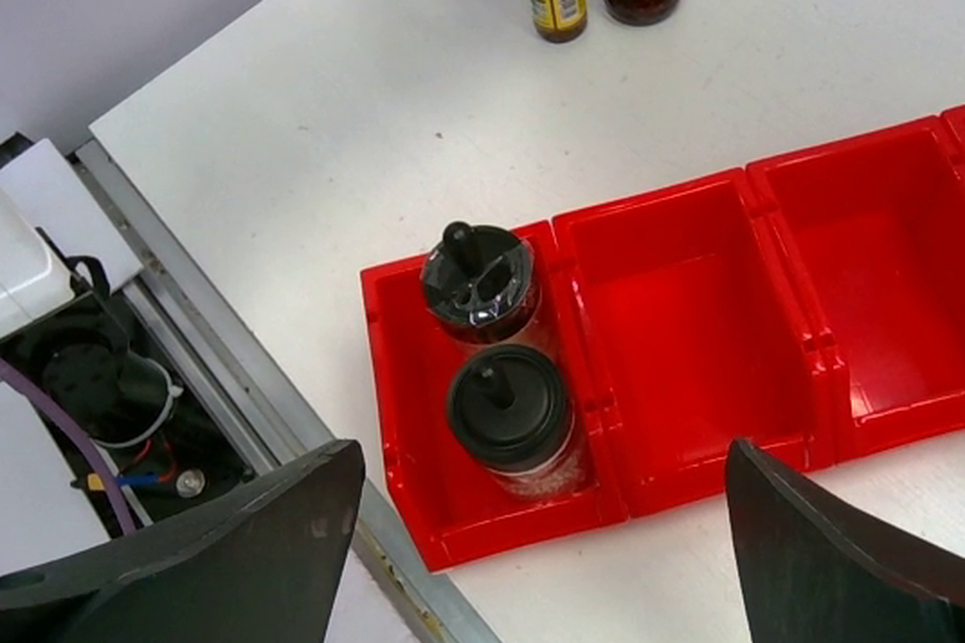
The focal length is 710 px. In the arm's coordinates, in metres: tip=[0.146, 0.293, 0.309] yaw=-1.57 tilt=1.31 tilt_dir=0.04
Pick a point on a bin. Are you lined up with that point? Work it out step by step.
Bin: pixel (895, 298)
Going straight down, the gripper lands at: (628, 609)
Gap right in the image ≈ 0.180 m
Gap up in the image ≈ 0.193 m
Image right, in the arm's axes = (cos(yaw), sin(yaw)) = (cos(-1.57), sin(-1.57)) = (0.001, -1.000)
Image up, in the arm's axes = (-sin(yaw), cos(yaw)) = (1.000, 0.001)
Move = gap right × image right + gap up × image up = 0.180 × (0.001, -1.000) + 0.193 × (1.000, 0.001) = (0.193, -0.180) m
Goal = tip + move = (0.146, 0.293) + (0.193, -0.180) = (0.339, 0.113) m
Distance to move = √(0.193² + (-0.180)²) = 0.264 m
Lined up (within 0.02 m)? 0.264 ≥ 0.02, so no
